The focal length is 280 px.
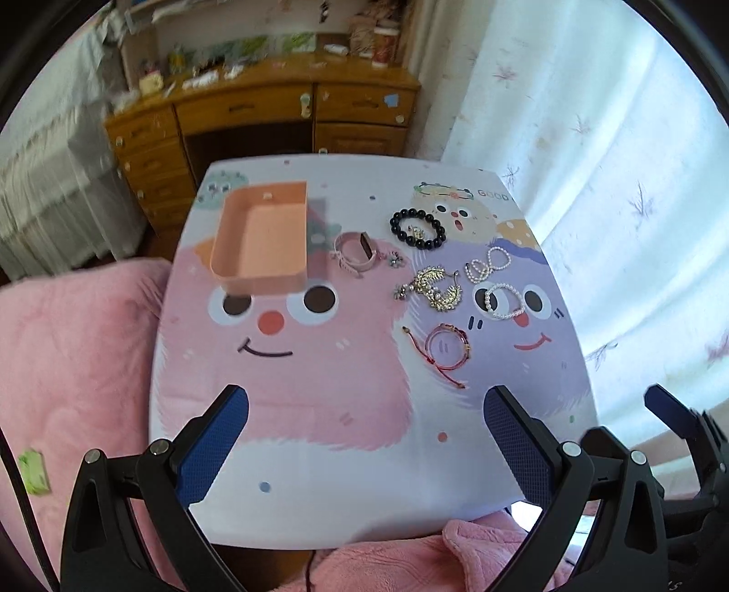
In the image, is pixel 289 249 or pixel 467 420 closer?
pixel 467 420

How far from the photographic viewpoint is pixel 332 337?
34.5 cm

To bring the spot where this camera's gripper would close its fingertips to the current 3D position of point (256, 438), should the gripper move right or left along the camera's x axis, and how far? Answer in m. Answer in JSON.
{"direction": "left", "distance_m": 0.120}

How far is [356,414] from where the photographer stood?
306 millimetres

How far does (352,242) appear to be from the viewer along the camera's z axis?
41.7 cm

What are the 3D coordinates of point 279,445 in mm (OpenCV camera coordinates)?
(-93, 153, 278)

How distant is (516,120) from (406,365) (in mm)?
599

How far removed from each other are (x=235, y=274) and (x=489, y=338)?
0.370 meters

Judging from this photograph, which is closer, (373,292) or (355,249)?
(373,292)

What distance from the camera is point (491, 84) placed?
0.429 metres

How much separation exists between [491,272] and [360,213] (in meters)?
0.239

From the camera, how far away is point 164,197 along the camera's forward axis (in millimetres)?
930

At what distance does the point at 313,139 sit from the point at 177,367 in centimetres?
89.5

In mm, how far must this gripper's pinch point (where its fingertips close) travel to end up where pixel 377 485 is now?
216

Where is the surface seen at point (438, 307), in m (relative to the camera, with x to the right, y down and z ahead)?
(0.104, -0.003, 0.379)

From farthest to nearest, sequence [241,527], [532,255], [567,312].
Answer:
[532,255]
[567,312]
[241,527]

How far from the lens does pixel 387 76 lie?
706 mm

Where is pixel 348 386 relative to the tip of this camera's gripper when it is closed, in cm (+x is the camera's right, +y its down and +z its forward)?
(-1.7, 5.6, 19.0)

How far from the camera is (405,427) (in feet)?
1.001

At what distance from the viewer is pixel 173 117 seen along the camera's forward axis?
632 millimetres

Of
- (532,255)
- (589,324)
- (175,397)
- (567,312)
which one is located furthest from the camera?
(532,255)

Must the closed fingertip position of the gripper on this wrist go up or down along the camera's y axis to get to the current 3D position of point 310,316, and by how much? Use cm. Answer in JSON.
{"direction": "up", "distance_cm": 2.5}

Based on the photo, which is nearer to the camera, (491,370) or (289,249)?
(491,370)

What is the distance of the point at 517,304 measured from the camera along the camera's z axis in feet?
1.330

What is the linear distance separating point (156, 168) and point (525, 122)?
1.247 m

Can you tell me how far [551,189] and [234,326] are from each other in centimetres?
60.0

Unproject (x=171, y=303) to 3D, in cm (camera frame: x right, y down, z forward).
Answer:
(-27.6, -0.7, 33.6)
